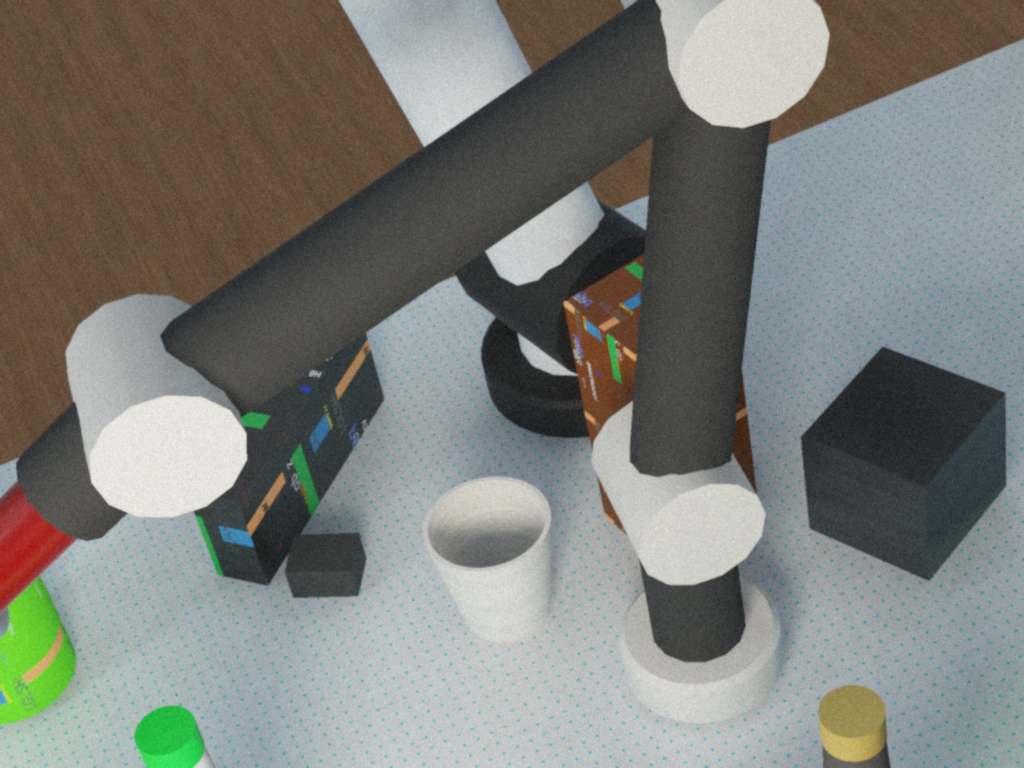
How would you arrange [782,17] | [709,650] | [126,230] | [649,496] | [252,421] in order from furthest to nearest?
[126,230], [252,421], [709,650], [649,496], [782,17]

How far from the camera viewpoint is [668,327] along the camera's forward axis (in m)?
1.07

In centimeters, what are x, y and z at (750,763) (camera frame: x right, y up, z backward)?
(13.8, -21.9, -121.9)

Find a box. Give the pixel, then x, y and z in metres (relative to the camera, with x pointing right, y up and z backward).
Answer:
(905, 461), at (0.234, -0.046, -1.258)

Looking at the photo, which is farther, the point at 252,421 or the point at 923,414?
the point at 252,421

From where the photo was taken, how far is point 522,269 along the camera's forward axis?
1366 millimetres

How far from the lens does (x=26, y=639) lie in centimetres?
129.5

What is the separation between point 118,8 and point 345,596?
249.6 cm

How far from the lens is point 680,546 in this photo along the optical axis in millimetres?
1147

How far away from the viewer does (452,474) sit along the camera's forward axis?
4.704 ft

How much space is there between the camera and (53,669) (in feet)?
4.34

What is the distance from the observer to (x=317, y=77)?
340.2cm

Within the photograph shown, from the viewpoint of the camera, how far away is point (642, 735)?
4.088 ft

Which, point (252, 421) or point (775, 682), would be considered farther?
point (252, 421)

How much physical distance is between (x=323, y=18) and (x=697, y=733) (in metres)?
2.47

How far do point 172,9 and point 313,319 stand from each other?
2770 mm

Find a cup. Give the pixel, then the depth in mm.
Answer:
(491, 539), 1336 mm

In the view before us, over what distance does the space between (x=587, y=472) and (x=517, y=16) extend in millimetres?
2129

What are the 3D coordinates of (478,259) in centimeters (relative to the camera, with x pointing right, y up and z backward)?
(-2.2, 8.3, -141.2)
